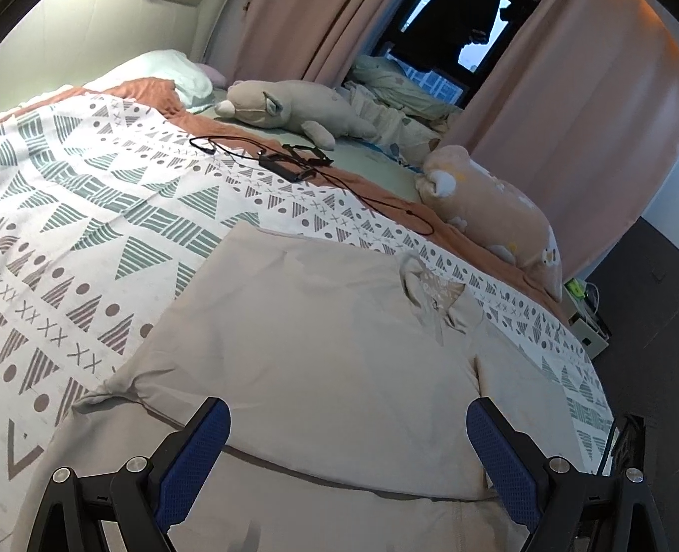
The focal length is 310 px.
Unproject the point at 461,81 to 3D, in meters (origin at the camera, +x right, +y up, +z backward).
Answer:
(0.870, 1.468, -1.797)

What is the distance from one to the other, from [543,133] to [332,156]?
1.067 metres

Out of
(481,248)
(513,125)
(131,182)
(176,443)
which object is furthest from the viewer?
(513,125)

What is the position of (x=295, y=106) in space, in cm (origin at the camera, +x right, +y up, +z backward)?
(-14.4, 55.8, -88.2)

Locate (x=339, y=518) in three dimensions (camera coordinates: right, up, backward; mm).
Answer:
(-1, -175, -170)

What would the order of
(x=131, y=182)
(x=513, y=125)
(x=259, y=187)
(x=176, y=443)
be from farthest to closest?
(x=513, y=125), (x=259, y=187), (x=131, y=182), (x=176, y=443)

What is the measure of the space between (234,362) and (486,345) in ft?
1.309

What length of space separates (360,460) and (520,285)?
0.756m

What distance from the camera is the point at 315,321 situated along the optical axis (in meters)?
0.326

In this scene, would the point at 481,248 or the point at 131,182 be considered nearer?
the point at 131,182

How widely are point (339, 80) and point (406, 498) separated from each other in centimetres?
145.7

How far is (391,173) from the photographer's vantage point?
106.0cm

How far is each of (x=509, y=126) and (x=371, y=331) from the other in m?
1.343

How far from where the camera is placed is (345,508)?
179mm

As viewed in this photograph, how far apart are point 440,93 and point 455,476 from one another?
2269 millimetres

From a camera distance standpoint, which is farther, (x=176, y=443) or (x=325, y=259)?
(x=325, y=259)

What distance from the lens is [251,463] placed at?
18.1 cm

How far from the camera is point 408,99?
1.326m

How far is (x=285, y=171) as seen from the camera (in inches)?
23.44

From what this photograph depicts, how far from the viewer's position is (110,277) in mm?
252

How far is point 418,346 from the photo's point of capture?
14.25 inches

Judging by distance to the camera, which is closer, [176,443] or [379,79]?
[176,443]

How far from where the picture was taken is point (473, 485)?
229 mm
